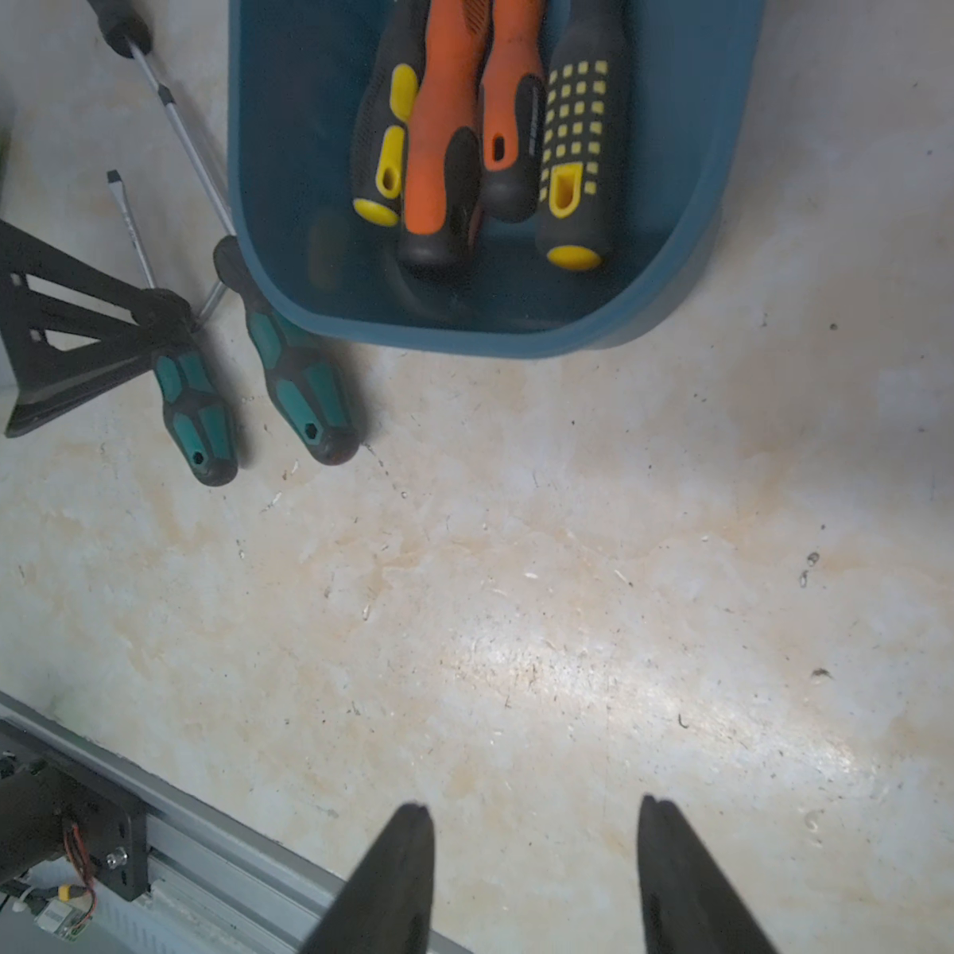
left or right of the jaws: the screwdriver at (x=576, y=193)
right

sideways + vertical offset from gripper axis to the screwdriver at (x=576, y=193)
11 millimetres right, 95 millimetres up

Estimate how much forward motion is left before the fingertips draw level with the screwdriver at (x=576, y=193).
127 millimetres

